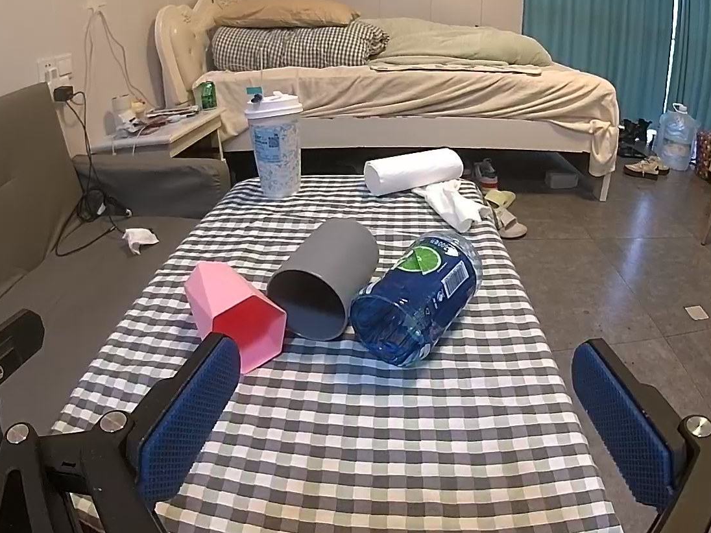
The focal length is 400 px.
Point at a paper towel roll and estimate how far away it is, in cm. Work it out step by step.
Location: (409, 171)
Edges: (364, 180), (462, 162)
Size in pixels = sqrt((462 - 364)^2 + (180 - 162)^2) = 100 px
Real size ≈ 14.9 cm
Depth = focal length * real size / size in pixels = 400 * 14.9 / 100 = 59.6 cm
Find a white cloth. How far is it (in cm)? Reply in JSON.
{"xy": [460, 212], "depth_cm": 48.2}
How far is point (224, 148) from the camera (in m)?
1.635
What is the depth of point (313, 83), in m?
1.592
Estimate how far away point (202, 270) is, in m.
0.304
